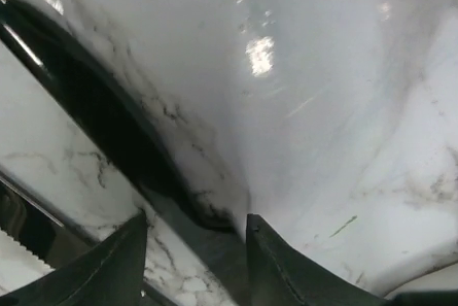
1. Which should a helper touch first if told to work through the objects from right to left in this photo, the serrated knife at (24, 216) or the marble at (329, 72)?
The marble.
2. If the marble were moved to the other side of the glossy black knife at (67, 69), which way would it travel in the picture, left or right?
Left.
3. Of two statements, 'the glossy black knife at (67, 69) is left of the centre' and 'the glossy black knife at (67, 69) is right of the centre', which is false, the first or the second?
The second.
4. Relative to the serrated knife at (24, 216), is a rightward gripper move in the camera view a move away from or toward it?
Away from.
